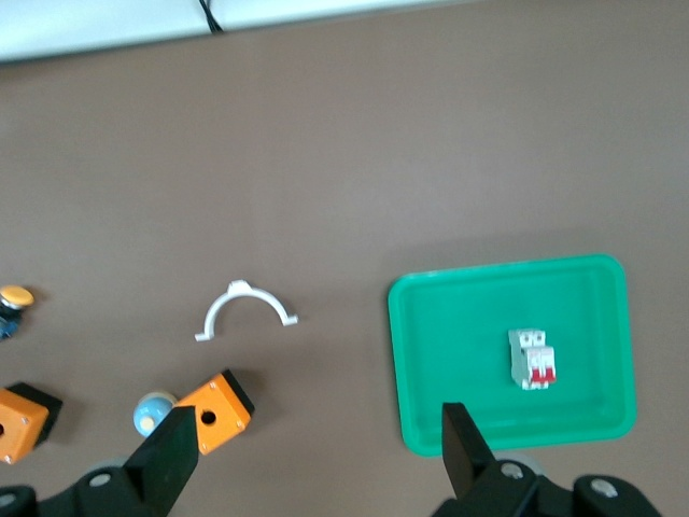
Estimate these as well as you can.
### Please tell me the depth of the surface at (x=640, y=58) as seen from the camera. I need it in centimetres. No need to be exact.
59 centimetres

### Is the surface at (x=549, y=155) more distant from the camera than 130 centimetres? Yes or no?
no

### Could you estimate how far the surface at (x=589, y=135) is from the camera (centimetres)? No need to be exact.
60 centimetres

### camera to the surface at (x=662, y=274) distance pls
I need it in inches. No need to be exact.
24 inches

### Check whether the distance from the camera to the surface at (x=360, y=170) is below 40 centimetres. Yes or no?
no

